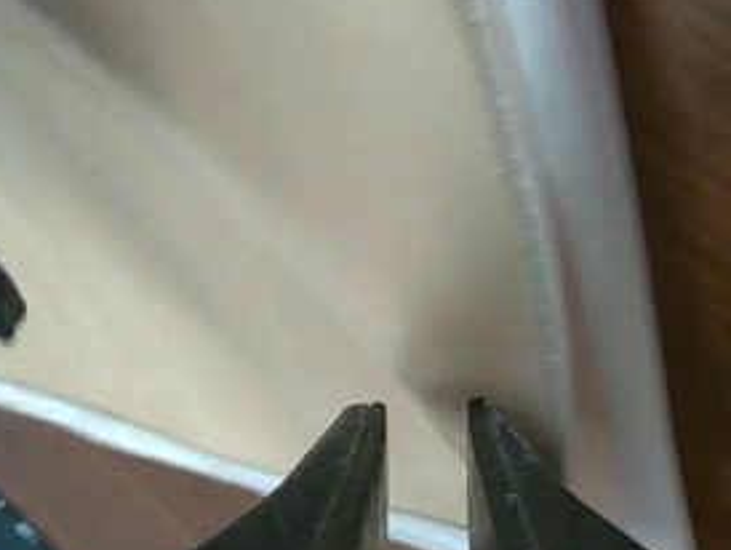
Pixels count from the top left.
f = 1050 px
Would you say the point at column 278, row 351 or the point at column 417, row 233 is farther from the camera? the point at column 278, row 351
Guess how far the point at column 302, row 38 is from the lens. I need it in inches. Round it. about 6 inches
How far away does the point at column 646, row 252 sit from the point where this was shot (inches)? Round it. about 5 inches
